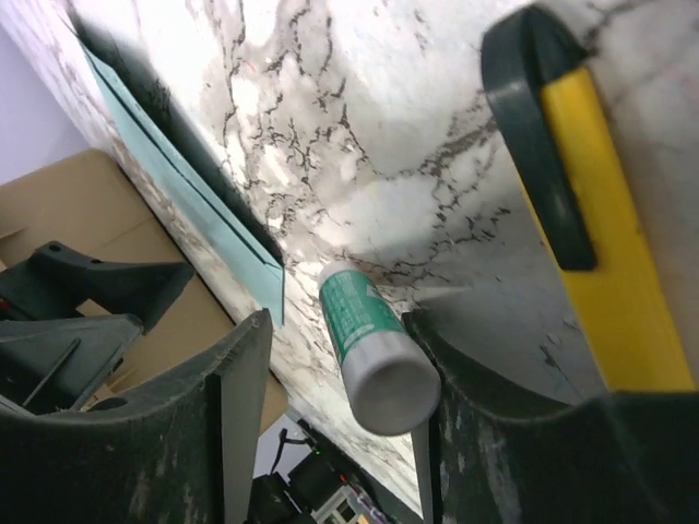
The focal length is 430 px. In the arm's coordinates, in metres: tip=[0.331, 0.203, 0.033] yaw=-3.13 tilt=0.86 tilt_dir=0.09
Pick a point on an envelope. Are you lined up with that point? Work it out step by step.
Envelope: pixel (248, 261)
Going straight down, the gripper lands at: (377, 289)
Error right in the image ≈ -0.114 m
Error up in the image ≈ -0.089 m (measured in the arm's xy plane; from this camera angle, the point appears above the landing spot)
Image right, in the arm's axes = (cos(yaw), sin(yaw)) = (cos(-3.13), sin(-3.13)) = (-1.000, -0.012)
Image up, in the arm's axes = (-sin(yaw), cos(yaw)) = (0.012, -1.000)
Move = error right × image right + error up × image up = -0.114 × (-1.000, -0.012) + (-0.089) × (0.012, -1.000) = (0.113, 0.090) m
Goal = tip + move = (0.331, 0.203) + (0.113, 0.090) = (0.444, 0.293) m
Length of the move = √(0.113² + 0.090²) = 0.144 m
Lined up (within 0.02 m)? 0.144 ≥ 0.02, so no
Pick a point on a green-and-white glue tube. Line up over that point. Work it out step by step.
Green-and-white glue tube: pixel (391, 381)
Going straight down, the gripper lands at: (377, 289)
Error right in the image ≈ 0.037 m
Error up in the image ≈ 0.037 m (measured in the arm's xy plane; from this camera angle, the point appears below the landing spot)
Image right, in the arm's axes = (cos(yaw), sin(yaw)) = (cos(-3.13), sin(-3.13)) = (-1.000, -0.012)
Image up, in the arm's axes = (-sin(yaw), cos(yaw)) = (0.012, -1.000)
Move = error right × image right + error up × image up = 0.037 × (-1.000, -0.012) + 0.037 × (0.012, -1.000) = (-0.037, -0.037) m
Goal = tip + move = (0.331, 0.203) + (-0.037, -0.037) = (0.294, 0.166) m
Length of the move = √((-0.037)² + (-0.037)²) = 0.052 m
Lined up before moving (within 0.02 m)? 0.052 ≥ 0.02, so no
